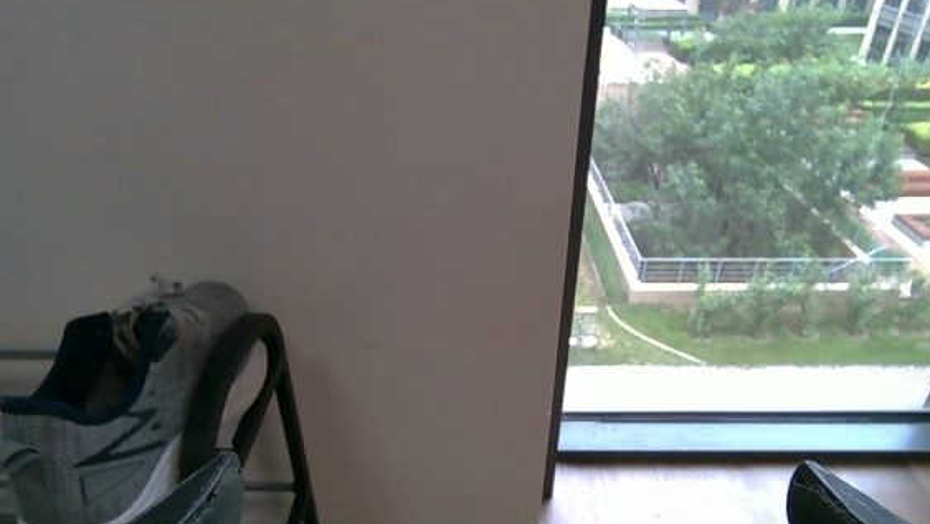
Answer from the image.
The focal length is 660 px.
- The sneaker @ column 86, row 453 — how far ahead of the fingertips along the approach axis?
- 178 millimeters
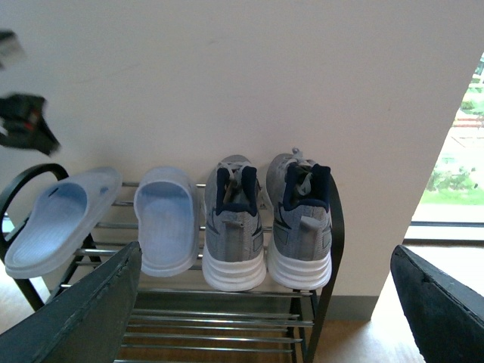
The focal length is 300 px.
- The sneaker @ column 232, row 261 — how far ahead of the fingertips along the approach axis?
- 203 millimeters
